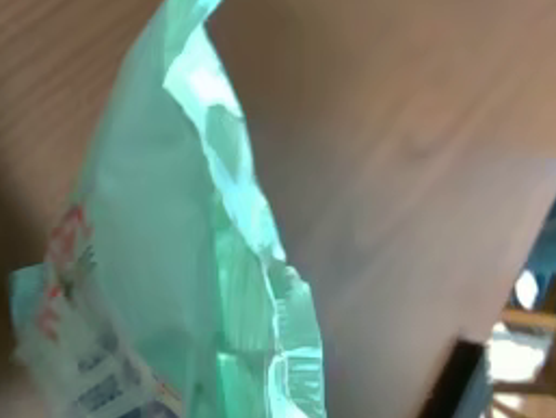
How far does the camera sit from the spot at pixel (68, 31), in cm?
Seen from the camera, the spot at pixel (68, 31) lies at a depth of 17.9 centimetres.
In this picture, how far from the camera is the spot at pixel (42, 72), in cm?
The distance from the camera to the spot at pixel (42, 72) is 17.4 centimetres.
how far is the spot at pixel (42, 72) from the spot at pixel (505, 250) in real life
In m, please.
As the crow flies, the spot at pixel (505, 250) to the spot at pixel (42, 72) is 0.481 metres.
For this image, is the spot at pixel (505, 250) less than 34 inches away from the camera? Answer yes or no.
Yes.
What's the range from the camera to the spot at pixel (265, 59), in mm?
The estimated depth of the spot at pixel (265, 59) from the camera is 255 millimetres.
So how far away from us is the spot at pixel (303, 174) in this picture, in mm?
The spot at pixel (303, 174) sits 287 millimetres from the camera.
